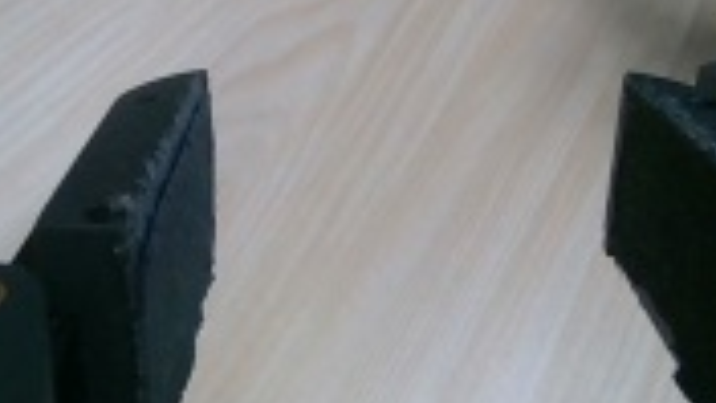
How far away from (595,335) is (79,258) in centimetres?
28.7

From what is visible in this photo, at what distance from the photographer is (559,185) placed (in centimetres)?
36.1

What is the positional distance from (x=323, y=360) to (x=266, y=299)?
0.026 metres

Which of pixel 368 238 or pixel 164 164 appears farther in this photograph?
pixel 368 238

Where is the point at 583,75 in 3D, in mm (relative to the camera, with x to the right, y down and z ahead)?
(101, -57, 397)

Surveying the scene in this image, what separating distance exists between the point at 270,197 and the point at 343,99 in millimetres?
55

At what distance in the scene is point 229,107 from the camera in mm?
317

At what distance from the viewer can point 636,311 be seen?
0.346m

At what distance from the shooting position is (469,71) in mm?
371

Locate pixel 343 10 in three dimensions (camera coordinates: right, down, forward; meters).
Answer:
(-0.006, -0.079, 0.360)

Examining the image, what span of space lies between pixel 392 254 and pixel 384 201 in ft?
0.067

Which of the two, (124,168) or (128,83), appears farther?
(128,83)

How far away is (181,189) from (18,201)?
0.663ft

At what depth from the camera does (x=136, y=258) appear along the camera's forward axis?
0.241ft

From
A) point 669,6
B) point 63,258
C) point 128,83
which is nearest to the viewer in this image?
point 63,258

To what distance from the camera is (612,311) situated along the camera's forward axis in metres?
0.342

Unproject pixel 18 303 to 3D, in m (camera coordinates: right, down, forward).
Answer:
(-0.026, 0.008, 0.068)

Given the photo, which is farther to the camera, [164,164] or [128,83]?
[128,83]

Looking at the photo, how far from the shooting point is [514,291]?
32.8 cm

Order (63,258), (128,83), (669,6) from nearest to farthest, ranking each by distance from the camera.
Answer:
1. (63,258)
2. (128,83)
3. (669,6)

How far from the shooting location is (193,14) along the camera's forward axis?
33.0 centimetres

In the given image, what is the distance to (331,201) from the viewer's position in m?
0.316

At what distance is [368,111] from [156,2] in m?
0.091
